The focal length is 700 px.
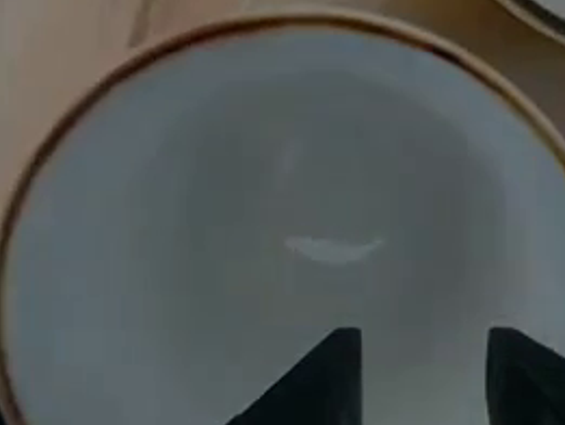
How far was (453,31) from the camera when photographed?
257 millimetres

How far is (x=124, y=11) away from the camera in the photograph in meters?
0.27

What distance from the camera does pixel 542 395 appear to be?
76 millimetres

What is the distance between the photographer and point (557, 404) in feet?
0.24

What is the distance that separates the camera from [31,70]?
271 mm

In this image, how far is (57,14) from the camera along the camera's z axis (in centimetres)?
26.7
